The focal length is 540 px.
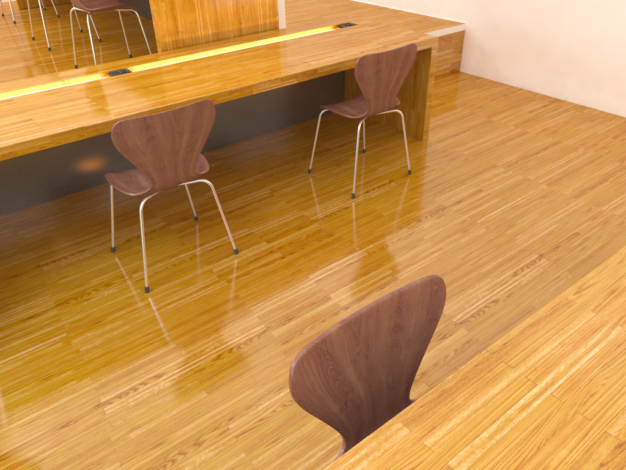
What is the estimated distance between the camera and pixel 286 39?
3.09 meters

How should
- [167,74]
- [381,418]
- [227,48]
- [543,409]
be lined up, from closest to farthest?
[543,409], [381,418], [167,74], [227,48]

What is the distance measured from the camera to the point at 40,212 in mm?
2668

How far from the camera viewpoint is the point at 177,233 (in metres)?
2.49

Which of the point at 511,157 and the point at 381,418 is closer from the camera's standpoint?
the point at 381,418

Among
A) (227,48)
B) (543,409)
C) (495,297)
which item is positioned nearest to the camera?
(543,409)

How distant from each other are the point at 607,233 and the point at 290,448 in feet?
5.73

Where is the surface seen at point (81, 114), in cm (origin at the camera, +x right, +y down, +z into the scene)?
(-89, -47, 210)

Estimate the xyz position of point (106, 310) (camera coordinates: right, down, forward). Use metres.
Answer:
(-0.78, 0.29, 2.05)

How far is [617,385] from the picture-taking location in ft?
3.09

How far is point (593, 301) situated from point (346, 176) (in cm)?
190

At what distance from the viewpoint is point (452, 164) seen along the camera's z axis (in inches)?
119

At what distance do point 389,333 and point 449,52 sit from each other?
3.73 m

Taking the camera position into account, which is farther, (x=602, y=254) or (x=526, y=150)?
(x=526, y=150)

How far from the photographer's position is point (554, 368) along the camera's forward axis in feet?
3.21

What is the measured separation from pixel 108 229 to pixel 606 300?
6.91 feet

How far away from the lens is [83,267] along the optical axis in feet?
7.49

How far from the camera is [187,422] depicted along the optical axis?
162 cm

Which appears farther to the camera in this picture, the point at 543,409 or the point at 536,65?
the point at 536,65

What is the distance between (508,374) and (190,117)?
4.61ft

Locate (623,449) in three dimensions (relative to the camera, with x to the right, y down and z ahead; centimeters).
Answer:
(48, 33, 84)

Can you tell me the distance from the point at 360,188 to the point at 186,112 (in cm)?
115

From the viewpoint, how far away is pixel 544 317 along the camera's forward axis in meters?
1.09
